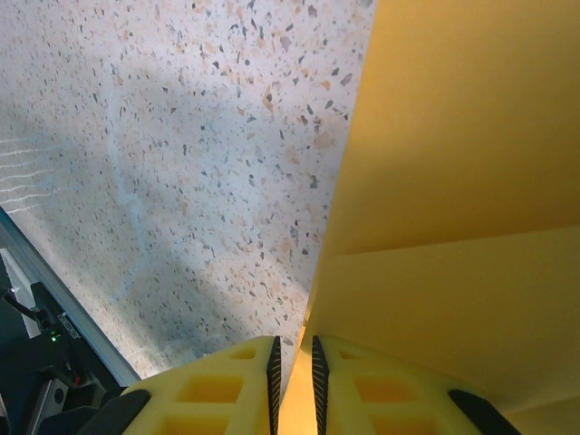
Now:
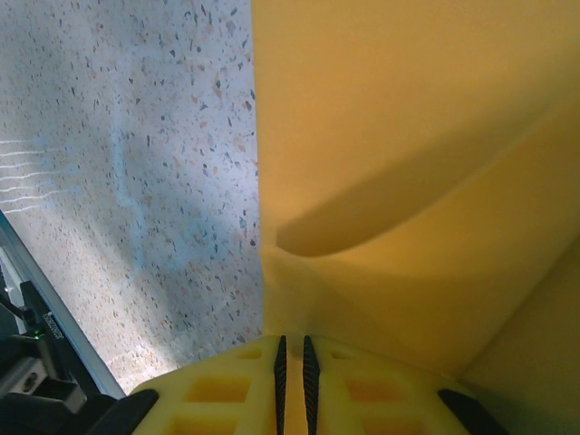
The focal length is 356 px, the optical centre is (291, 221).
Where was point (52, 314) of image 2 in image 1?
[66, 315]
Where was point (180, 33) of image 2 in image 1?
[226, 45]
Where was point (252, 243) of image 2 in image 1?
[304, 252]
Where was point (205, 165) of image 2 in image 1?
[251, 175]
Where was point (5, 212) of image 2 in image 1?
[9, 212]
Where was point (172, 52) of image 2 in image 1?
[216, 63]
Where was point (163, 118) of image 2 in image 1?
[203, 128]
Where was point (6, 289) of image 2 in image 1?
[13, 290]
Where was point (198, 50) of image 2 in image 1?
[247, 63]
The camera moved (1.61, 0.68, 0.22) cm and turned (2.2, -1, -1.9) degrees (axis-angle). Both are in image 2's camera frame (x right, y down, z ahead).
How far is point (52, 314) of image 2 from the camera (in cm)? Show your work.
Match in image 1: (66, 315)
Lens distortion: small
With the camera's turn undone = (66, 315) rotated by (-2.2, 1, 1.9) degrees = (69, 321)
Parallax in x = 69 - 52 = 17 px
Pixels from centre = 69 - 291 = -222 px
Depth = (focal length × move right - pixels from centre × move ahead) / parallax = (356 × 1.61 - (-222) × 0.22) / 17 = (573.16 - (-48.84)) / 17 = 622 / 17 = 36.6 cm
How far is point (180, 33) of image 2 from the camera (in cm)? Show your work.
Match in image 1: (226, 45)
Lens distortion: small
With the camera's turn undone = (226, 45) rotated by (-2.2, 1, 1.9) degrees = (239, 60)
Parallax in x = 239 - 180 = 59 px
Pixels from centre = 239 - 291 = -52 px
Depth = (focal length × move right - pixels from centre × move ahead) / parallax = (356 × 1.61 - (-52) × 0.22) / 59 = (573.16 - (-11.44)) / 59 = 584.6 / 59 = 9.9 cm
